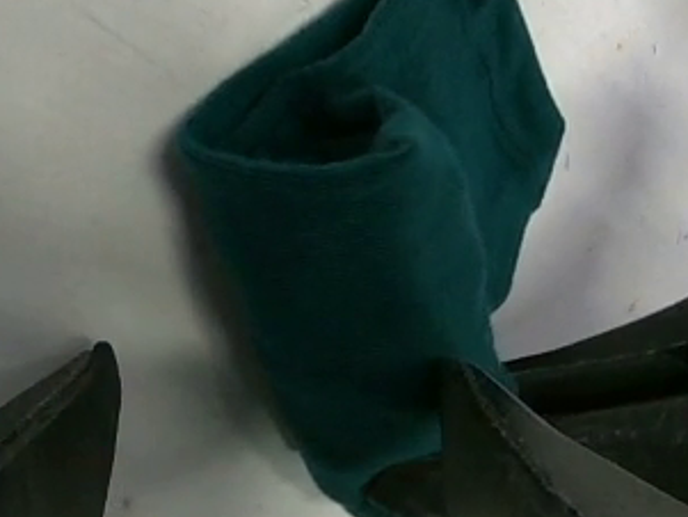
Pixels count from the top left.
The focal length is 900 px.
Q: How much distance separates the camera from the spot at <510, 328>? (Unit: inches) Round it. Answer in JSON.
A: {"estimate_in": 10}
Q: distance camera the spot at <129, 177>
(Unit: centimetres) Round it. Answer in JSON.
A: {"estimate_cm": 15}
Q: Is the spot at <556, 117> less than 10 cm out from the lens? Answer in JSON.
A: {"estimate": false}
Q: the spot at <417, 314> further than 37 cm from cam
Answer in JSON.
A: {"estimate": false}
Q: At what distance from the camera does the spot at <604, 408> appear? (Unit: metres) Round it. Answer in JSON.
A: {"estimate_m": 0.18}
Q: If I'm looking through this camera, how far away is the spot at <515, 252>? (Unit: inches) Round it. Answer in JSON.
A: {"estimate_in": 9}
